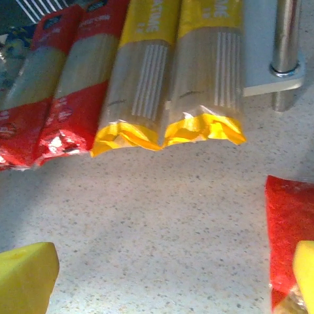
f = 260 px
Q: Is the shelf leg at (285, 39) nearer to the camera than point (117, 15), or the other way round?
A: the shelf leg at (285, 39)
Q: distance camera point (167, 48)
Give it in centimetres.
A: 31.3 cm
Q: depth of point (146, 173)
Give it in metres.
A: 0.344 m
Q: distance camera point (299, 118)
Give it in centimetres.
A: 30.4 cm
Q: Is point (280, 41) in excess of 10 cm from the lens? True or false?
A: true
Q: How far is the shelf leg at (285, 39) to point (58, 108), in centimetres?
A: 25.4 cm
